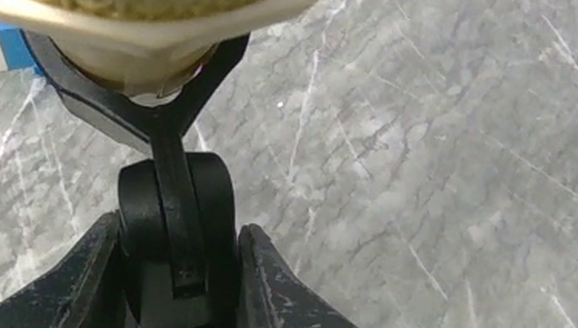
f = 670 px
[request] Of the point at (451,22) and the point at (382,259), which has the smaller depth? Answer in a sentence.
[reply] Of the point at (451,22) and the point at (382,259), nearest the camera position is the point at (382,259).
[request] Who's farther from the camera here, the point at (97,291) or the point at (51,264)? Answer in a sentence.
[reply] Between the point at (97,291) and the point at (51,264), the greater distance from the camera belongs to the point at (51,264).
[request] What's the z-distance of the point at (514,290) from the camera? Tell me briefly.
[reply] The depth of the point at (514,290) is 12.8 inches.
[request] Is the distance from the camera to the point at (494,316) smaller than the distance from the camera to the point at (403,28)? Reply YES or NO.
[reply] YES
[request] Please give distance of the point at (382,259) from the point at (514,290). Answer in a sentence.
[reply] Taking depth into account, the point at (382,259) and the point at (514,290) are 2.5 inches apart.
